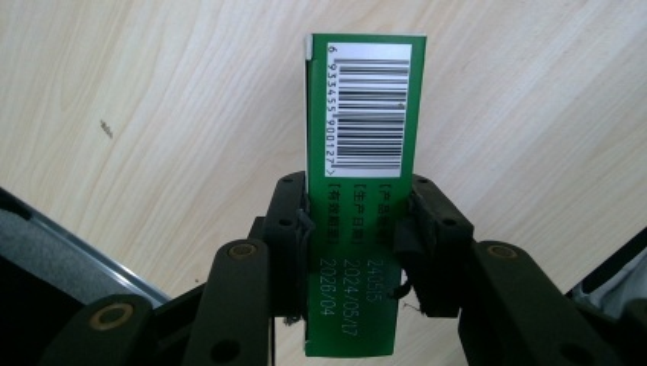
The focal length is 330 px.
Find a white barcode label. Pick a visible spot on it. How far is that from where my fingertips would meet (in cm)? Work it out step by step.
Where the fingertips would meet: pixel (353, 202), depth ≈ 11.2 cm
White barcode label: pixel (370, 66), depth ≈ 8.1 cm
Ahead = object depth − fingertip depth = 8.1 − 11.2 = -3.1 cm
Right of the fingertips ≈ 0.1 cm
Down from the fingertips ≈ -3.5 cm
Total distance = √(ahead² + right² + down²) = √((-3.1)² + 0.1² + (-3.5)²) = 4.7 cm
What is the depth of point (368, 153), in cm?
8.8
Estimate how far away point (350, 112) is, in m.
0.084
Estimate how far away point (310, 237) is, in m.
0.091
